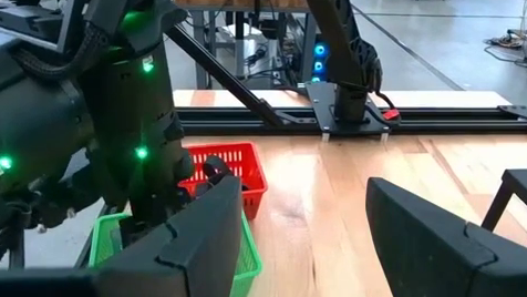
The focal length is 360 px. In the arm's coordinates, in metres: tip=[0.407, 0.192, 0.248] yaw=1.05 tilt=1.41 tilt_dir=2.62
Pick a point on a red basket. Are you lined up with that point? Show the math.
Red basket: at (238, 154)
Where the gripper would land if lowered straight down: below the image
Error right in the image ~ -0.061 m
Error up in the image ~ 0.345 m
Image right, in the arm's axes = (cos(yaw), sin(yaw)) = (cos(1.05), sin(1.05)) = (0.498, 0.867)
Image up, in the arm's axes = (-sin(yaw), cos(yaw)) = (-0.867, 0.498)
Move = error right * image right + error up * image up = -0.061 * (0.498, 0.867) + 0.345 * (-0.867, 0.498) = (-0.329, 0.119) m
Target = tip + move = (0.407, 0.192) + (-0.329, 0.119) = (0.078, 0.311) m
Distance to move = sqrt((-0.329)**2 + 0.119**2) = 0.350 m
Lined up (within 0.02 m)? 0.350 >= 0.02, so no
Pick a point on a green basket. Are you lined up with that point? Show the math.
Green basket: at (246, 265)
Where the gripper would land if lowered straight down: below the image
Error right in the image ~ -0.036 m
Error up in the image ~ 0.149 m
Image right, in the arm's axes = (cos(yaw), sin(yaw)) = (cos(1.05), sin(1.05)) = (0.498, 0.867)
Image up, in the arm's axes = (-sin(yaw), cos(yaw)) = (-0.867, 0.498)
Move = error right * image right + error up * image up = -0.036 * (0.498, 0.867) + 0.149 * (-0.867, 0.498) = (-0.147, 0.043) m
Target = tip + move = (0.407, 0.192) + (-0.147, 0.043) = (0.260, 0.235) m
Distance to move = sqrt((-0.147)**2 + 0.043**2) = 0.153 m
Lined up (within 0.02 m)? 0.153 >= 0.02, so no
